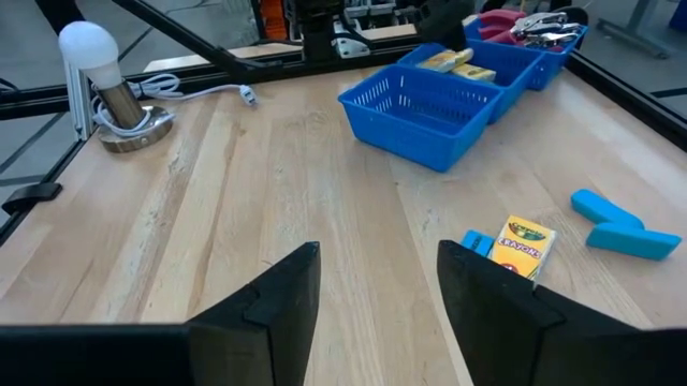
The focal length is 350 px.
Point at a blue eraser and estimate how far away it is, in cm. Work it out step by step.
Pixel: (647, 245)
Edges: (631, 254), (636, 227)
Span in pixels = √((636 − 631)² + (254 − 227)²) = 27 px
Actual span ≈ 2.2 cm
Depth = focal length × actual span / span in pixels = 350 × 2.2 / 27 = 28.5 cm
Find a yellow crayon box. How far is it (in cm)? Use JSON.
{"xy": [523, 242], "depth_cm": 27.9}
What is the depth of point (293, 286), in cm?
7.3
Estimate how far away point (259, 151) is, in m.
0.440
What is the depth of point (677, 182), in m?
0.325
